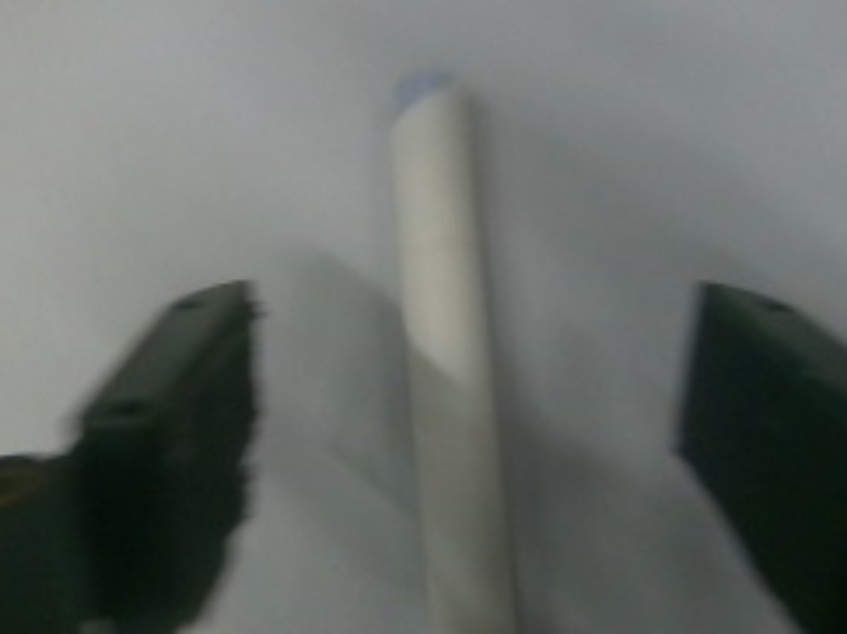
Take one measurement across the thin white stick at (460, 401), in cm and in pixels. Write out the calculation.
True span ≈ 1.3 cm
Opposite edges: (414, 406), (494, 399)
Span in pixels = √((494 - 414)² + (406 - 399)²) = 80 px
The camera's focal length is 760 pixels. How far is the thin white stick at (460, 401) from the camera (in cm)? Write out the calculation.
Distance from the camera = focal length × true span / span in pixels = 760 × 1.3 / 80 = 12.3 cm
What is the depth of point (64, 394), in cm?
12.8
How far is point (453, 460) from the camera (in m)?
0.12
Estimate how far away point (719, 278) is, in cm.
12.5
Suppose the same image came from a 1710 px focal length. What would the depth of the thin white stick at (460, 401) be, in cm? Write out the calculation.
Distance from the camera = focal length × true span / span in pixels = 1710 × 1.3 / 80 = 27.8 cm
